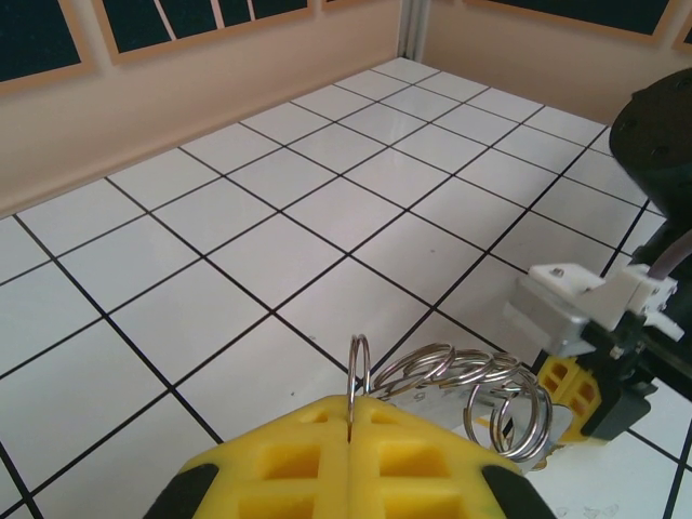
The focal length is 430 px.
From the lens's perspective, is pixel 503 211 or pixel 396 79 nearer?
pixel 503 211

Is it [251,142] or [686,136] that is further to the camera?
[251,142]

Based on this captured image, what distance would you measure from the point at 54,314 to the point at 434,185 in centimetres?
41.1

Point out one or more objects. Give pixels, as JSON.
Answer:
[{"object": "keyring", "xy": [359, 362]}]

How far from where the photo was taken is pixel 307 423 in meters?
0.079

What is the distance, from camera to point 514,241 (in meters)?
0.448

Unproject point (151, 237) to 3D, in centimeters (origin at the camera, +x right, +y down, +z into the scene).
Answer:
(-19.5, -2.5, 43.3)

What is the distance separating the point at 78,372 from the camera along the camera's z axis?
0.322 meters

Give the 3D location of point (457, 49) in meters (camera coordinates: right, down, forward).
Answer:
(0.223, -0.416, 0.830)

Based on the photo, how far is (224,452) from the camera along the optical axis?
2.70 inches

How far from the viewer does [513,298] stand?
22.6 cm

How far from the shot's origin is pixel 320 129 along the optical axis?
1.995 feet

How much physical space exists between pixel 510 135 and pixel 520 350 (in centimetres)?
38.3

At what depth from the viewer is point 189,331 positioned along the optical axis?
352 mm

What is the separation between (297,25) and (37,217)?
18.30 inches

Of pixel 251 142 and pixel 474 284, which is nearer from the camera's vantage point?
pixel 474 284

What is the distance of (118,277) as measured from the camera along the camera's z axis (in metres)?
0.392

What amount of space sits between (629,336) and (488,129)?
1.638 ft
